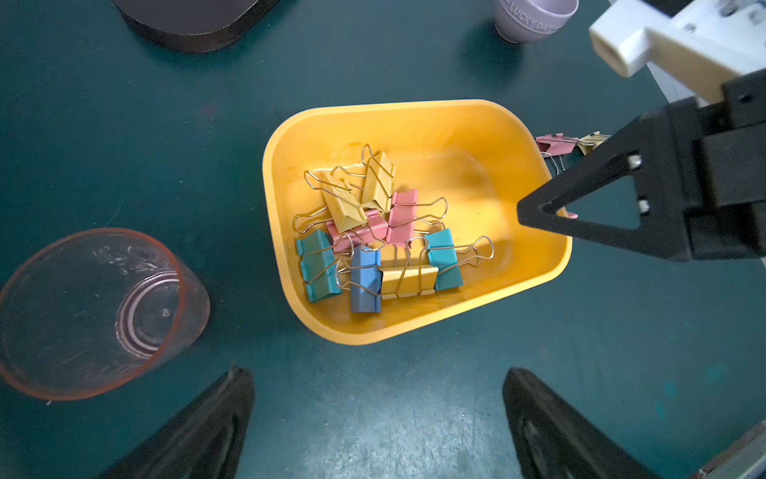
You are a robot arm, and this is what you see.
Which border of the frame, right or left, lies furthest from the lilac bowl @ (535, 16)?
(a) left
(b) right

(a) left

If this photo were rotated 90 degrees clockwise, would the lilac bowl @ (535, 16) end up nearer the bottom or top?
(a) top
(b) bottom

(b) bottom

